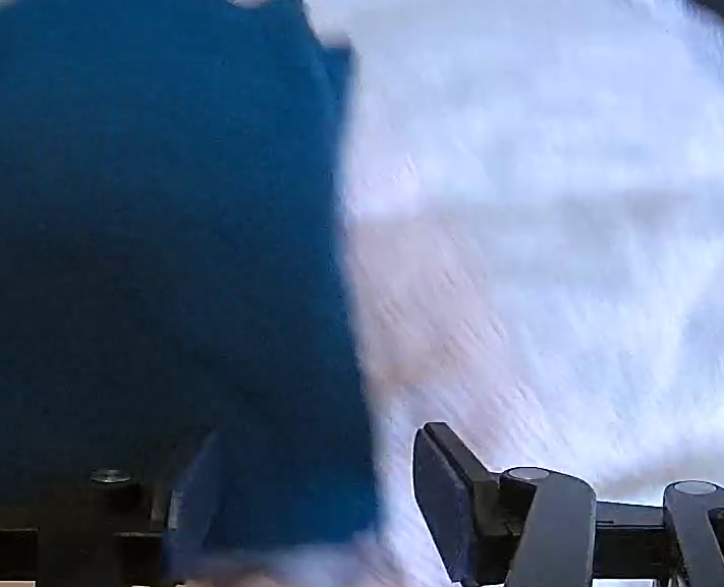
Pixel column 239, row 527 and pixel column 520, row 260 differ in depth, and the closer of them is pixel column 239, row 527.
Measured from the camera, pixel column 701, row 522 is 81 millimeters away.
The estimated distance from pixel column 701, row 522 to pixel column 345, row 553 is 96 millimeters.
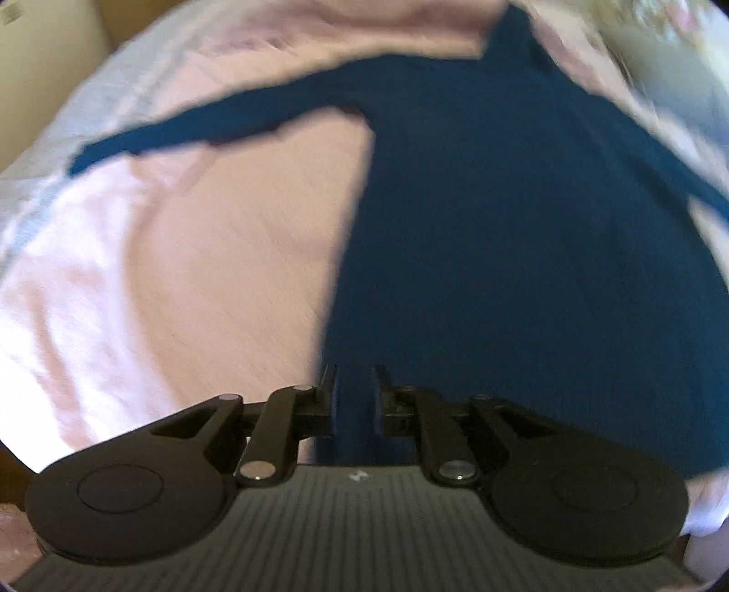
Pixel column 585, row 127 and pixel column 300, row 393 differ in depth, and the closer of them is pixel column 300, row 393.
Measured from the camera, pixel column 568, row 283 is 211 millimeters away.
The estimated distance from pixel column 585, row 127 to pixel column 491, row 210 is 244 millimeters.
